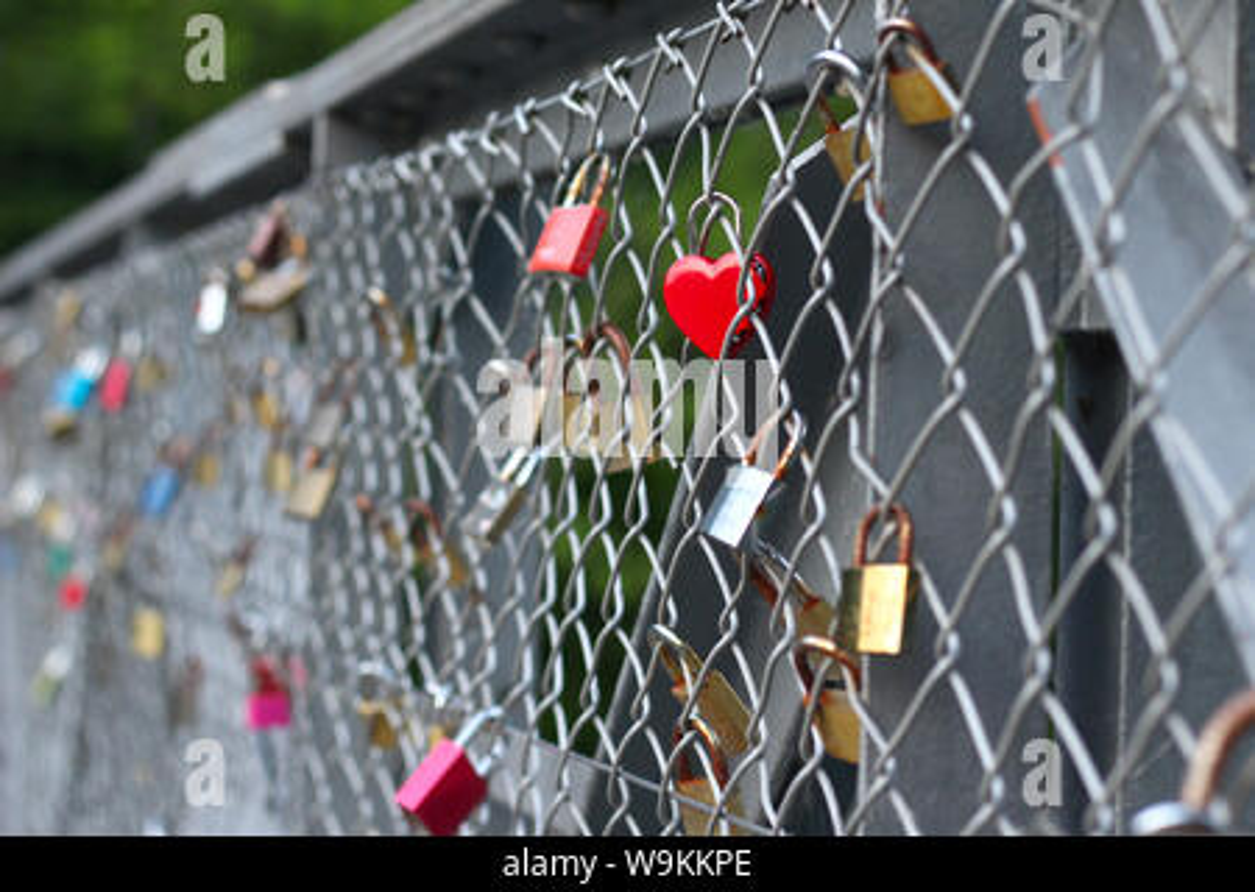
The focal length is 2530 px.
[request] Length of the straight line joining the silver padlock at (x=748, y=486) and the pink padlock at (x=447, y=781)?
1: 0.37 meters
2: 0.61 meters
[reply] 1
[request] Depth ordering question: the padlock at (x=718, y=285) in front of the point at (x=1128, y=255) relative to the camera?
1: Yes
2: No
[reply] 2
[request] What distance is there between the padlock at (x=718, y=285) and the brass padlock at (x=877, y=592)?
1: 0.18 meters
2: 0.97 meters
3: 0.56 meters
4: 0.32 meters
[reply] 1
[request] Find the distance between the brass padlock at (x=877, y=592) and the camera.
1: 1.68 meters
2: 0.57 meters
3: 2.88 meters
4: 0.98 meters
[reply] 4
